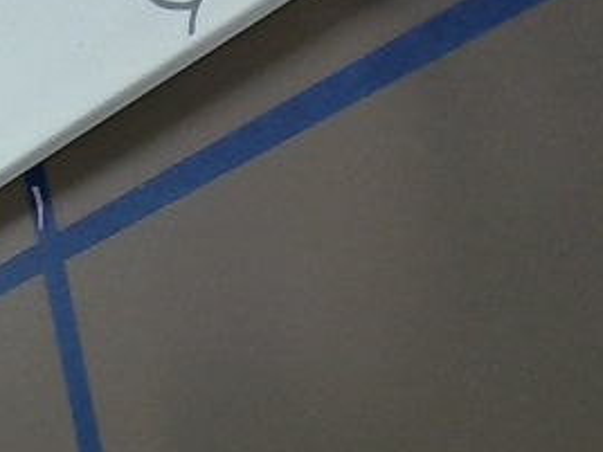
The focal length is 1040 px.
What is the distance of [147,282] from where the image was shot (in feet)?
0.981

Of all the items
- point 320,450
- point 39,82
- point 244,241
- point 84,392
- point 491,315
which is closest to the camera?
point 491,315

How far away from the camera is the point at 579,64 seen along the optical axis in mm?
231

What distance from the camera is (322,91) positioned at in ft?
0.885

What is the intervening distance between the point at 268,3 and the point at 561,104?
3.26 inches

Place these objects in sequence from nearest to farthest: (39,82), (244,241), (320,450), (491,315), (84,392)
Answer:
(491,315) < (320,450) < (244,241) < (84,392) < (39,82)

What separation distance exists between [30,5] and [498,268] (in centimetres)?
18.5

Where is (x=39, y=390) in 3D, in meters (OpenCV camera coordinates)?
(-0.083, 0.052, 0.322)

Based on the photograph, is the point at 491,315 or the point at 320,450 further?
the point at 320,450

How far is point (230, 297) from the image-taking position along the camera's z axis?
0.920 feet

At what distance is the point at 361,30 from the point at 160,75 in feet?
0.201

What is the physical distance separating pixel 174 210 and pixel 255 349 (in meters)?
0.050

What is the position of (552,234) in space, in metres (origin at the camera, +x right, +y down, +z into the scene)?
(0.054, 0.002, 0.231)

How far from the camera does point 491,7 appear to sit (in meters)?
0.245

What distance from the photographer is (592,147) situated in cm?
22.8

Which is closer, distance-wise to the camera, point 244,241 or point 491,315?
point 491,315

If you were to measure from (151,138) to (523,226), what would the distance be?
0.387 feet

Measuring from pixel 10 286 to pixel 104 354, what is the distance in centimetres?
5.0

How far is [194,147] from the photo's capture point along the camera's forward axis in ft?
0.963

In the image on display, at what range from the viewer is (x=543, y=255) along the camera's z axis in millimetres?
231

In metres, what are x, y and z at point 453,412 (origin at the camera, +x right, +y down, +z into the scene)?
(0.035, 0.043, 0.239)

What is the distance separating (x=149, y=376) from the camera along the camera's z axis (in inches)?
11.60
